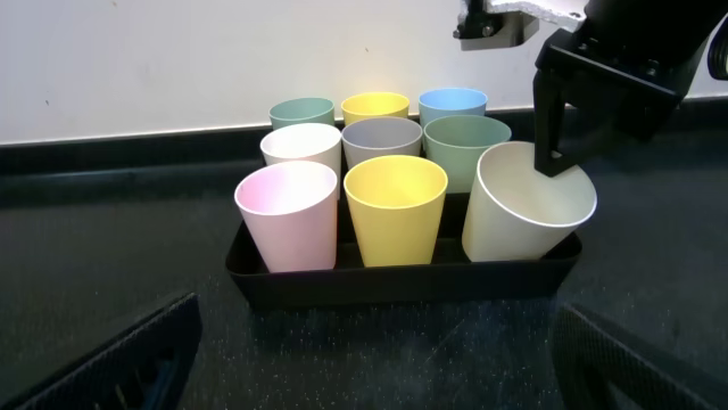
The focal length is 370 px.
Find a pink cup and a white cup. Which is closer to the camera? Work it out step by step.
Pink cup: pixel (287, 193), depth ≈ 30.5 cm
White cup: pixel (302, 141), depth ≈ 36.3 cm
Depths: 30.5 < 36.3
Closer: pink cup
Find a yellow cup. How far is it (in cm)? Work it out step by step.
Position in the image: (395, 183)
Edge pixels: (394, 155), (399, 264)
Span in pixels = √((399 − 394)² + (264 − 155)²) = 109 px
Actual span ≈ 8.6 cm
Distance from the camera = focal length × actual span / span in pixels = 370 × 8.6 / 109 = 29.2 cm
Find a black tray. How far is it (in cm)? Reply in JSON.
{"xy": [456, 279], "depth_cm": 26.7}
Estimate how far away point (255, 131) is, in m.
0.48
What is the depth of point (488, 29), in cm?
21.8
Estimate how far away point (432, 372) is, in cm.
23.8
